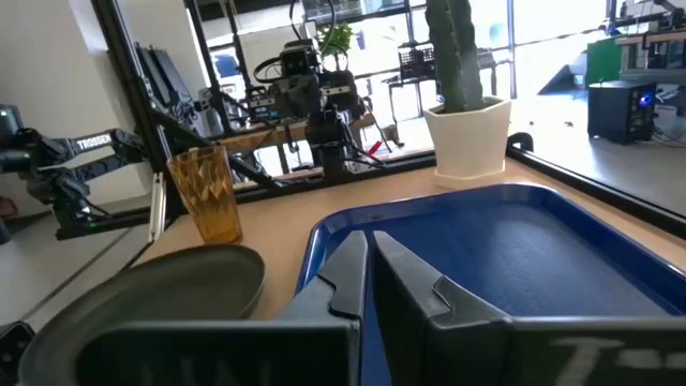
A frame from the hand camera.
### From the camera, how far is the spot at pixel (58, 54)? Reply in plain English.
The distance between the lens and the spot at pixel (58, 54) is 3470 mm.

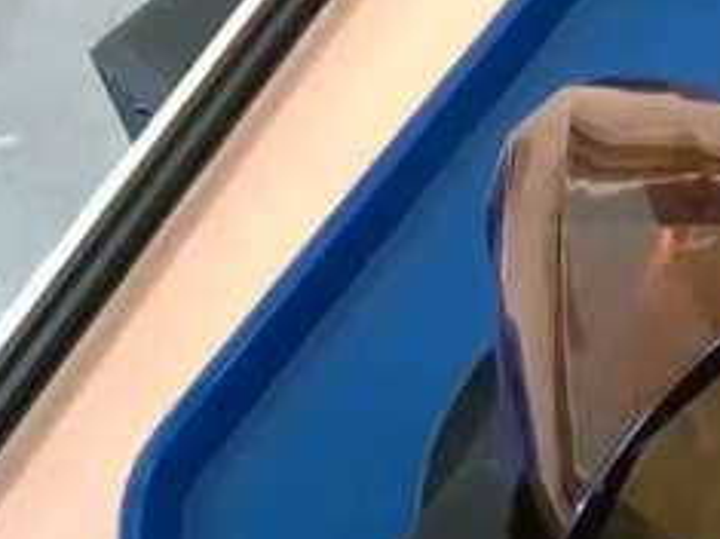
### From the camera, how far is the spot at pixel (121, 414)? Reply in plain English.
The distance between the lens and the spot at pixel (121, 414) is 501 mm.

